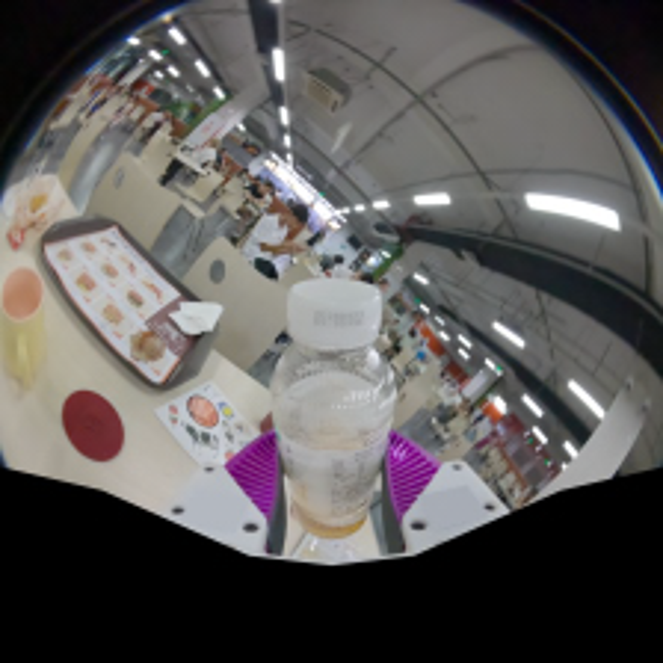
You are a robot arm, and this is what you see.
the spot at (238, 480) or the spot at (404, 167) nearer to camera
The spot at (238, 480).

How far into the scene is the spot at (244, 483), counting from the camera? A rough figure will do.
3 in.

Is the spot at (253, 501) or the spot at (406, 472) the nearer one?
The spot at (253, 501).

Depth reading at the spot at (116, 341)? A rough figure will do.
11 in.

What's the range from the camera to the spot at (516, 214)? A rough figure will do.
116 in.

